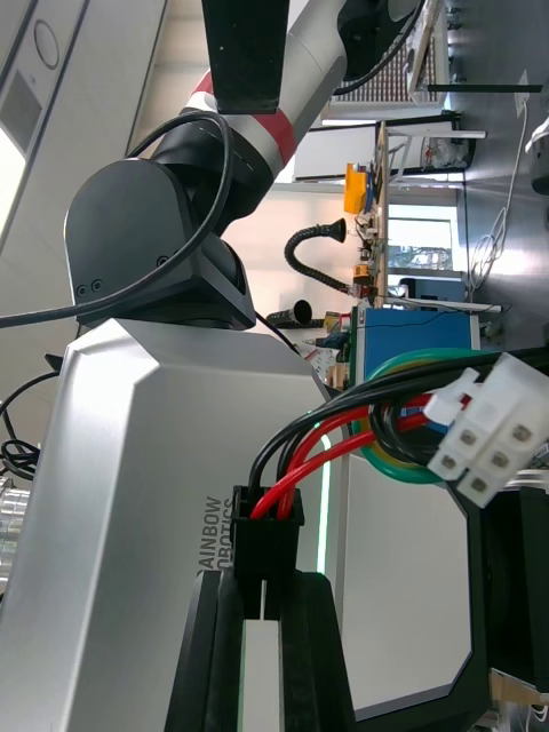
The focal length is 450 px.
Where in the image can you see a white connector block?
(492,435)

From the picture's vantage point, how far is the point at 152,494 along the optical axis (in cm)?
21.1

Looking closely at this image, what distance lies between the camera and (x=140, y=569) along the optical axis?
7.89 inches

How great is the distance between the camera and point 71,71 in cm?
307.6

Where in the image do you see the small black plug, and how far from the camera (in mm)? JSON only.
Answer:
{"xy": [265, 532], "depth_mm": 92}

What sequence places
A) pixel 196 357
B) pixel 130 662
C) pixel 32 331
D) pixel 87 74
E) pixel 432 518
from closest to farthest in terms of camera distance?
pixel 130 662, pixel 196 357, pixel 432 518, pixel 32 331, pixel 87 74

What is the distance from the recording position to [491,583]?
0.313m

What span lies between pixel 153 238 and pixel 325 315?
324.5 cm

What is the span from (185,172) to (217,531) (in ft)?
0.814

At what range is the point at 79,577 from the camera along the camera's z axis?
7.69 inches

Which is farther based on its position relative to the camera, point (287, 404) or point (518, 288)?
point (518, 288)

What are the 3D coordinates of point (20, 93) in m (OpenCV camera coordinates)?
(-1.483, -1.641, 2.657)

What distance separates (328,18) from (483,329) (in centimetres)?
272.2

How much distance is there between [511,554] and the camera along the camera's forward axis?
329 mm

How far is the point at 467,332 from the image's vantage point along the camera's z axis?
2.634 meters

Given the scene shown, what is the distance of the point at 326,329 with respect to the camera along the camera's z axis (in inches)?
126.15

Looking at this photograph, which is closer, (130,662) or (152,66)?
(130,662)

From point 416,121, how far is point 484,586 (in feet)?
12.305

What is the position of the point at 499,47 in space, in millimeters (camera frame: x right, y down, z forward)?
(1350, -1872, 2599)
